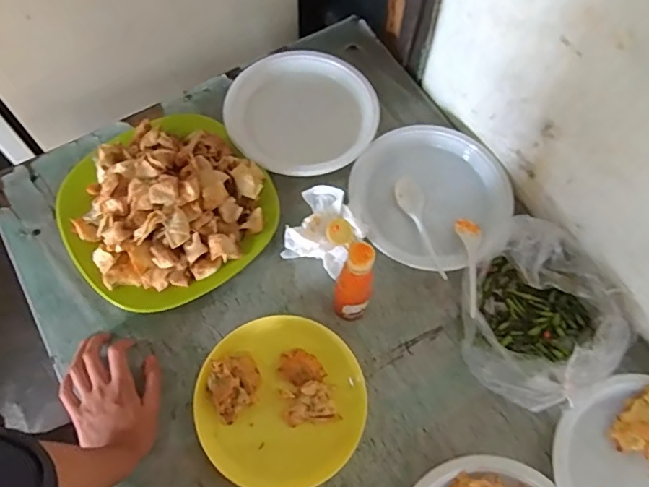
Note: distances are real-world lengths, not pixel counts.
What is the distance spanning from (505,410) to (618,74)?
363mm

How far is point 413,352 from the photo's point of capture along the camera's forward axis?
610mm

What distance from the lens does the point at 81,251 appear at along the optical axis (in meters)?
0.615

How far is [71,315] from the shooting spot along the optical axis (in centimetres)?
61.2

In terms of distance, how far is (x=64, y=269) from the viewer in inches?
24.92

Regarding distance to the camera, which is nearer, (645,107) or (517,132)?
(645,107)

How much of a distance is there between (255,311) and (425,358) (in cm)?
20.6

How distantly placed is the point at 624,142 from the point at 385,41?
17.30 inches

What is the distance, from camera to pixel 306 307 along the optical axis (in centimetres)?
62.7

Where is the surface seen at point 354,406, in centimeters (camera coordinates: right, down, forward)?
(3.3, 17.7, 56.9)

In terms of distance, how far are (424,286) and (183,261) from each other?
28.9 centimetres

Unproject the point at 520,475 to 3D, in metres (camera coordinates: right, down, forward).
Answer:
(0.202, 0.240, 0.545)

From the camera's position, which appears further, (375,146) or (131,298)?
(375,146)

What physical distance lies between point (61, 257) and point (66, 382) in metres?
0.157

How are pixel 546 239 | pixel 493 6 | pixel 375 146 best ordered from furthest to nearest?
pixel 375 146, pixel 546 239, pixel 493 6

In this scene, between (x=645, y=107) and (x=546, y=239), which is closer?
(x=645, y=107)

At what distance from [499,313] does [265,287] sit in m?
0.285

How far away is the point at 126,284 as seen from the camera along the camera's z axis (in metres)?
0.598

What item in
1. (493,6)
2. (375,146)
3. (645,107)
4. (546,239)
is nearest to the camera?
(645,107)

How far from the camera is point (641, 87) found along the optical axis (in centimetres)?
44.5

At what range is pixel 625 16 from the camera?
0.425 metres

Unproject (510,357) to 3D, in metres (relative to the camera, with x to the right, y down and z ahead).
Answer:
(0.210, 0.128, 0.591)

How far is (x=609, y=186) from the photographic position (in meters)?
0.543
